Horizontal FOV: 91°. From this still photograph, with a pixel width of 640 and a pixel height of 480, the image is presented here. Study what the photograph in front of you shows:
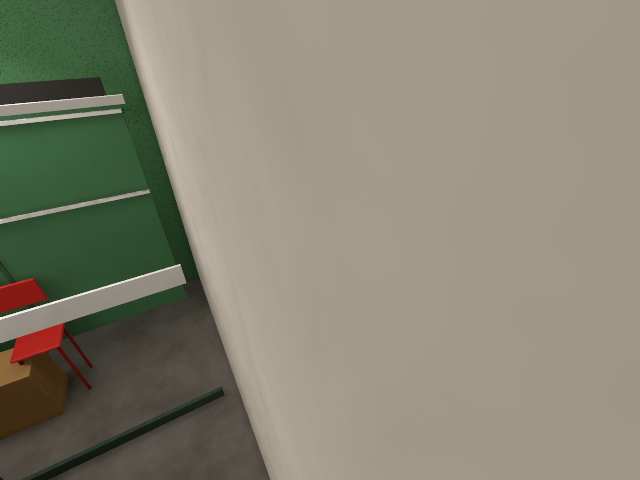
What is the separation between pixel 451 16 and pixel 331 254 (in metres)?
0.108

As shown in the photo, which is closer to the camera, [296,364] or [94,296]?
[296,364]

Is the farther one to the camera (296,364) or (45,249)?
(45,249)

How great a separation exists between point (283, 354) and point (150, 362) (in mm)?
2623

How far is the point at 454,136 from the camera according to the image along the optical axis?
0.075 m

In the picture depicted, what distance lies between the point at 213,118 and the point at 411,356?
0.297 metres

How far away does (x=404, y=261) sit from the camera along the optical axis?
0.348ft

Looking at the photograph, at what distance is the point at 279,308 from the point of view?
0.299 meters

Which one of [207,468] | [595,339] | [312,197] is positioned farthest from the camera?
[207,468]

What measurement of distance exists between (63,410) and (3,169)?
1624mm

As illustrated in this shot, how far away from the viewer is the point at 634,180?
49 millimetres

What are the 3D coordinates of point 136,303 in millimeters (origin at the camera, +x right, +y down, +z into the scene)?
(-1424, 493, 2433)

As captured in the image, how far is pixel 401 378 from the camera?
0.131 metres

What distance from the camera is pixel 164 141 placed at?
4.735 ft

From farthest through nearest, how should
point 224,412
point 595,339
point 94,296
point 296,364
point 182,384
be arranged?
point 182,384 → point 224,412 → point 94,296 → point 296,364 → point 595,339

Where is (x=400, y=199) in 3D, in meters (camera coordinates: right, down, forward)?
(0.025, -0.013, 0.099)

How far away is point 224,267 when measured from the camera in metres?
0.654

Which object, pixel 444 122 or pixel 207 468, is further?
pixel 207 468

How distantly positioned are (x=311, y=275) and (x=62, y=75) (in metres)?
2.684

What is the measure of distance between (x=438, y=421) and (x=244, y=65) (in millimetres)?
209

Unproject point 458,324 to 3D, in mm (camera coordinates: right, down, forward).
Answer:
(41, 25, 92)

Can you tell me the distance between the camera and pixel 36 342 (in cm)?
200.5

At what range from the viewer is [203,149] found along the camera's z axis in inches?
17.32
